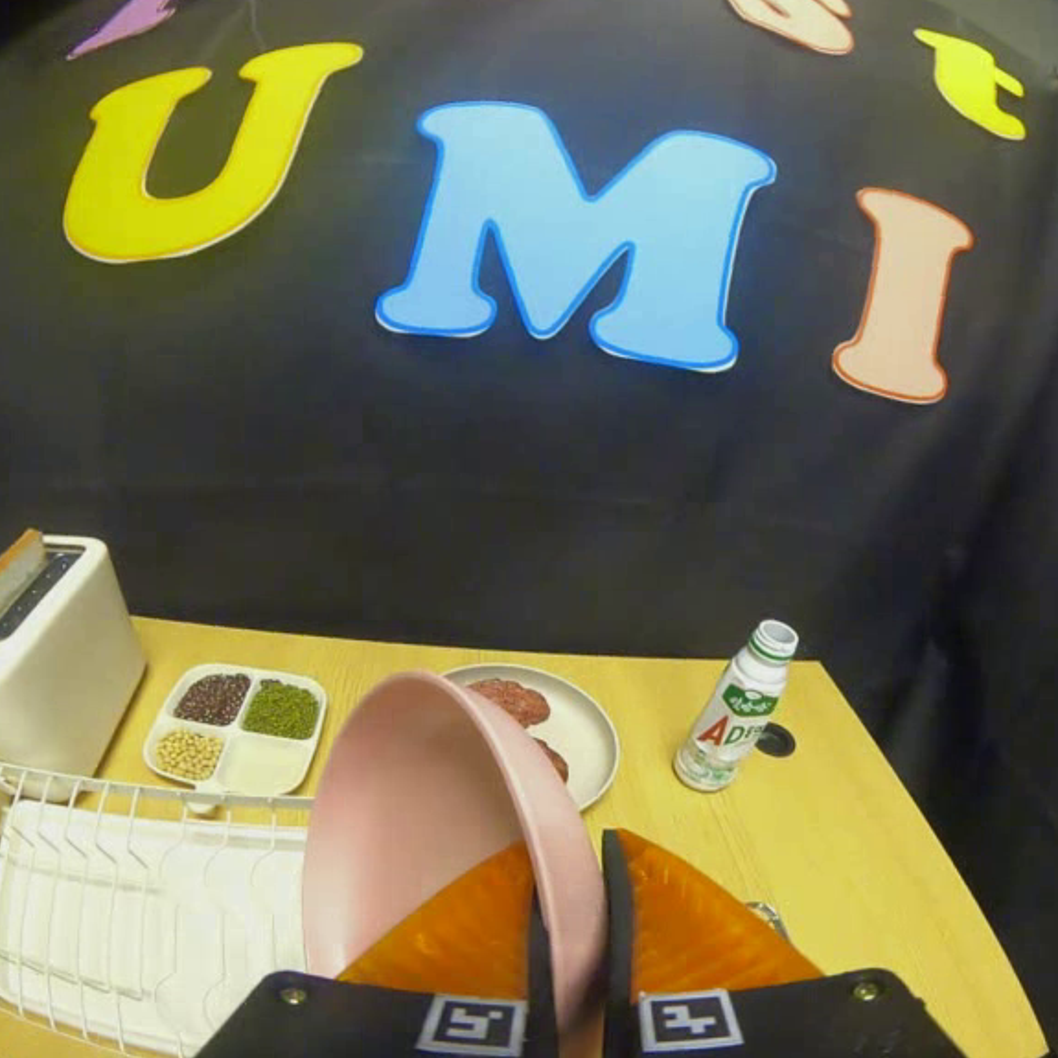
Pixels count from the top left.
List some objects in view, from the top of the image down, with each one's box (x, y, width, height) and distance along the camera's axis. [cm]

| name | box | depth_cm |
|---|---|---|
| blue letter | [375, 103, 400, 269] | 40.4 |
| orange letter | [834, 188, 139, 217] | 55.9 |
| white bottle | [673, 620, 126, 171] | 46.5 |
| white divided plate | [442, 662, 178, 149] | 56.1 |
| white divided plate | [144, 662, 185, 148] | 42.5 |

